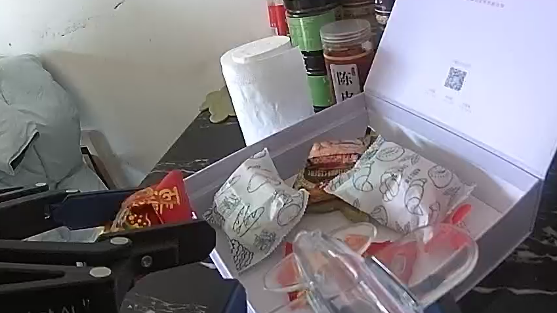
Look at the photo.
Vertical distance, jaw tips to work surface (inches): 5.8
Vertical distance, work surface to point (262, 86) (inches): 3.9
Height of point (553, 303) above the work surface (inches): 0.0
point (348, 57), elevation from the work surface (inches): 3.4
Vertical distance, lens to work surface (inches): 10.0
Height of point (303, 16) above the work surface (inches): 5.1
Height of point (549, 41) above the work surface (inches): 5.7
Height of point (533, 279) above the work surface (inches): 0.0
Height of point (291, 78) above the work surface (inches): 3.9
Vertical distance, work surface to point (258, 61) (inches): 4.9
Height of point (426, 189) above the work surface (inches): 1.9
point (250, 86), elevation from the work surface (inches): 4.0
